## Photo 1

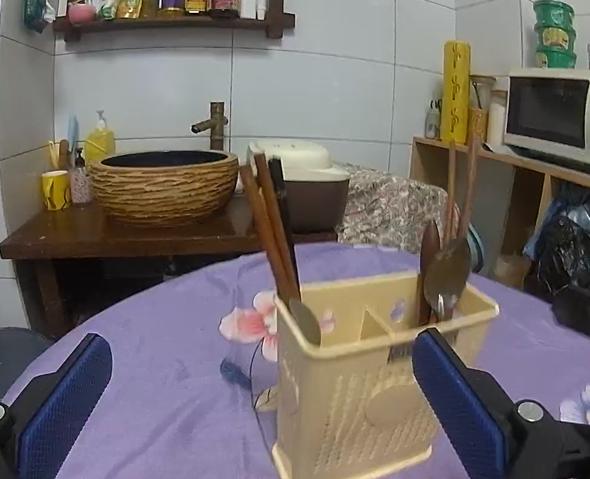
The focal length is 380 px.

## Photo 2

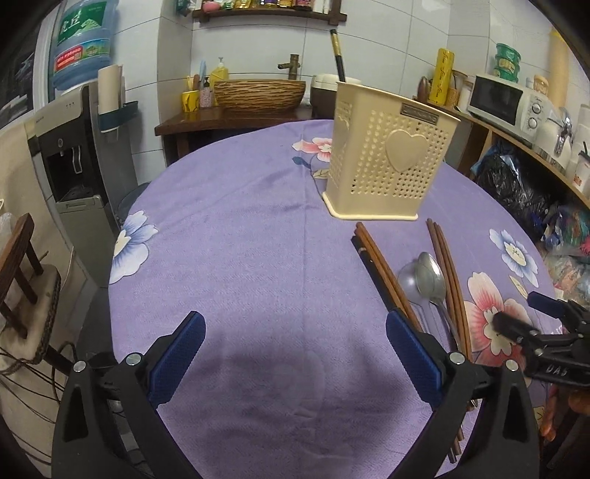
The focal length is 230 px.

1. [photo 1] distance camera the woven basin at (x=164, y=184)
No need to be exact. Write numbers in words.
Seventy-five centimetres.
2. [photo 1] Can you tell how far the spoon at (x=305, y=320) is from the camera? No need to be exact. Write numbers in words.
Twenty-two centimetres.
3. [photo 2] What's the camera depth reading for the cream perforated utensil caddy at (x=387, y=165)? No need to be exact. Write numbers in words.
Twenty-two centimetres.
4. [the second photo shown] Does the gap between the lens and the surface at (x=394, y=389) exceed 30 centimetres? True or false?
False.
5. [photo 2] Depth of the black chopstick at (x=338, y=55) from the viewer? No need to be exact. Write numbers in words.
Eighteen centimetres.
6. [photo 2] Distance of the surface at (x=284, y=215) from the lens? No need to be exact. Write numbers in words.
Twenty-five centimetres.
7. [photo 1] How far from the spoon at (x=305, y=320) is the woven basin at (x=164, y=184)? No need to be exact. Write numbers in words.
Sixty-two centimetres.
